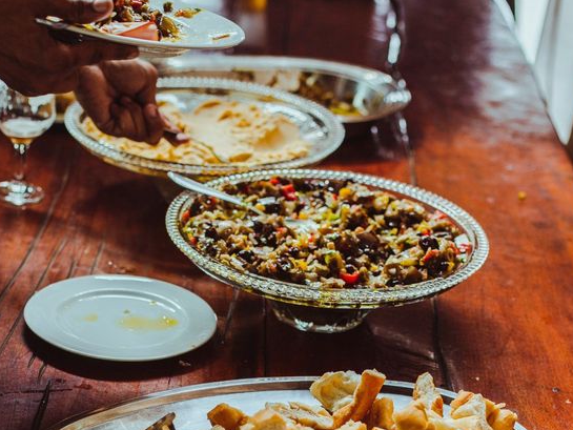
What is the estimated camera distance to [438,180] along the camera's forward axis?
2015mm

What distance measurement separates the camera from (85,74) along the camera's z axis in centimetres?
173

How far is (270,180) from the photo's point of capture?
62.9 inches

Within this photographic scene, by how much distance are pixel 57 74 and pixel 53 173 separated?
55cm

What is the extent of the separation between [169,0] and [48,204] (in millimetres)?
541

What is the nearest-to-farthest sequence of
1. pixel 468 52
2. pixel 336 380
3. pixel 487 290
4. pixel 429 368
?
pixel 336 380 < pixel 429 368 < pixel 487 290 < pixel 468 52

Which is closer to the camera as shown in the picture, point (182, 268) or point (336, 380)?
point (336, 380)

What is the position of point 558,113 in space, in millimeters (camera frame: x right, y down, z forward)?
(1243, -465, 4291)

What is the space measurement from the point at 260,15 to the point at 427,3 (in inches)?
30.0

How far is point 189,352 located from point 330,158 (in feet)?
2.91

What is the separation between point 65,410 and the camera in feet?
3.80

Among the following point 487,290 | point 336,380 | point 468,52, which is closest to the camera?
point 336,380

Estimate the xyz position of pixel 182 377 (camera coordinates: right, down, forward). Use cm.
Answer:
(-14, 22, 125)

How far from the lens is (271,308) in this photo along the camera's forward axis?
57.4 inches

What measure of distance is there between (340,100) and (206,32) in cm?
108

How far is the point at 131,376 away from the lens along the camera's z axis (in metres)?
1.24

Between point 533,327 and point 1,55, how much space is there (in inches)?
35.5

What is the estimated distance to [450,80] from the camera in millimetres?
2731

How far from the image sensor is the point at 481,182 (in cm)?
203

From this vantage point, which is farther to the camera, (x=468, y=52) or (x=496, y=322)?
(x=468, y=52)

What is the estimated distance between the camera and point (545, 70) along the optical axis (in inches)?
189

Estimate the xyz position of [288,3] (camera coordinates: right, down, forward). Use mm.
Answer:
(8, -778, 3456)

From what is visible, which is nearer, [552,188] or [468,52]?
[552,188]
